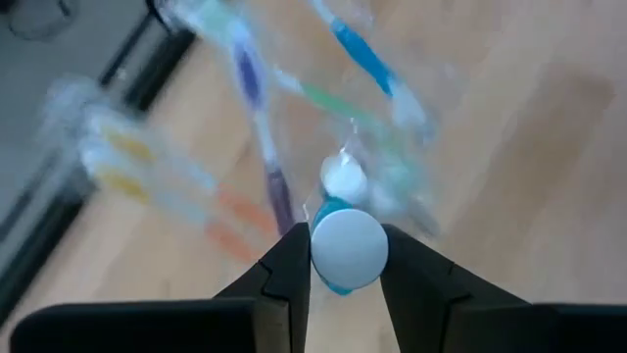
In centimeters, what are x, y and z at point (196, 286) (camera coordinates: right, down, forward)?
(-10.4, 9.3, 27.4)

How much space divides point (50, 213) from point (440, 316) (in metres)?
0.366

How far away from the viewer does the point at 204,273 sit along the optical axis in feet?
0.900

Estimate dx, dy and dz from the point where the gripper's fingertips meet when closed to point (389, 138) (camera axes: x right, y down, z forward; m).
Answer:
(0.050, -0.053, 0.150)

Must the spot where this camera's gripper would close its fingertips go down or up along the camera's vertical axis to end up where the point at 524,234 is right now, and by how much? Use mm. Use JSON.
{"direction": "down", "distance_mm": 21}

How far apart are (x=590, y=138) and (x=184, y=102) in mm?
342

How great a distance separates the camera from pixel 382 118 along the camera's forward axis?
0.867 feet

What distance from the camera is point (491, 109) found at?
0.247 m

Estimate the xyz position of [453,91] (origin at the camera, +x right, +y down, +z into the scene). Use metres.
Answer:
(0.111, -0.071, 0.256)

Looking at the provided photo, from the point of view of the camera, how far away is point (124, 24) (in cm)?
148.8

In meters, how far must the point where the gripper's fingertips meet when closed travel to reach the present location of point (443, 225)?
0.157

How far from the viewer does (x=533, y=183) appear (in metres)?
0.231

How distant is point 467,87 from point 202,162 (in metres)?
0.238

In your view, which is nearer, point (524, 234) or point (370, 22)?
point (524, 234)

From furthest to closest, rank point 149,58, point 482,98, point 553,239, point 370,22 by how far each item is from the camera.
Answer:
1. point 149,58
2. point 370,22
3. point 482,98
4. point 553,239

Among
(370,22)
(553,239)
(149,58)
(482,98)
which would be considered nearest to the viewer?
(553,239)

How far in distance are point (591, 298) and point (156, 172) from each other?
0.361 m

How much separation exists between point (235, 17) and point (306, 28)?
7.7 cm

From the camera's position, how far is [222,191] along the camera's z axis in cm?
28.5

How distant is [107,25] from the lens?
151.0cm

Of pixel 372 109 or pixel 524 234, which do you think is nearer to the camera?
pixel 524 234

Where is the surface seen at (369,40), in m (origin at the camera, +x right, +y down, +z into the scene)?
(0.048, -0.123, 0.280)

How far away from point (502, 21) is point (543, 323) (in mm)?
292

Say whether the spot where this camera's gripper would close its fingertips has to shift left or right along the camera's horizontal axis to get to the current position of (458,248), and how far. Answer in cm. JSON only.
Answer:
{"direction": "right", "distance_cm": 9.6}

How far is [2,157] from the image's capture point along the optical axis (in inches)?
59.67

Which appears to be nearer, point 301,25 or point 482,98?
point 482,98

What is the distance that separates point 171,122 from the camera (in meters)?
0.310
